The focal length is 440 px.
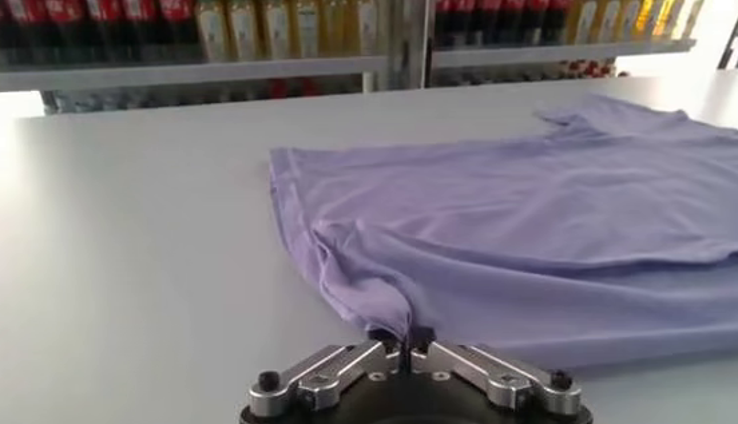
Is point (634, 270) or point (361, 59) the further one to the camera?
point (361, 59)

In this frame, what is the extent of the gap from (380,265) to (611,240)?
7.15 inches

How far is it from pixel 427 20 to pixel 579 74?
715 mm

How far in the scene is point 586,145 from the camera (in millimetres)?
473

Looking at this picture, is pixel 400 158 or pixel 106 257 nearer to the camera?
pixel 106 257

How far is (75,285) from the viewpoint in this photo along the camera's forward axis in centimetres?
28.5

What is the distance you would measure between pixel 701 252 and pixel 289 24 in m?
0.954

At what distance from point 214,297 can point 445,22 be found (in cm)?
103.9

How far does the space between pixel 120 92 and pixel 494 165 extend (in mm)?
1089

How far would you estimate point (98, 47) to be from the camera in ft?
3.169

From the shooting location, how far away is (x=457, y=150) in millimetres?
447

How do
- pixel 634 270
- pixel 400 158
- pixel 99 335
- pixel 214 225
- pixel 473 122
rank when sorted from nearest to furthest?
1. pixel 99 335
2. pixel 634 270
3. pixel 214 225
4. pixel 400 158
5. pixel 473 122

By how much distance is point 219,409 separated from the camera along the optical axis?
213 millimetres

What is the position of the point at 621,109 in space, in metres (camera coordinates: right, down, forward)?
(0.328, -0.133, 0.571)

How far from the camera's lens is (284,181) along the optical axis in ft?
1.280

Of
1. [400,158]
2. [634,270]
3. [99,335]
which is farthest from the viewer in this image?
[400,158]

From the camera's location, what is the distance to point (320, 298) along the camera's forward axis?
27.9 cm

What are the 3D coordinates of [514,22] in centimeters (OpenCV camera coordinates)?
(38.1, -49.6, 116.4)

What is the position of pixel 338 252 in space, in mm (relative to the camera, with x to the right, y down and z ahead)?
(-20, 26, 289)

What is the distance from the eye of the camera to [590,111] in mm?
561

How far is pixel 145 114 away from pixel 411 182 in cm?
35.5

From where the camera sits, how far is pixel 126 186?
1.294 ft
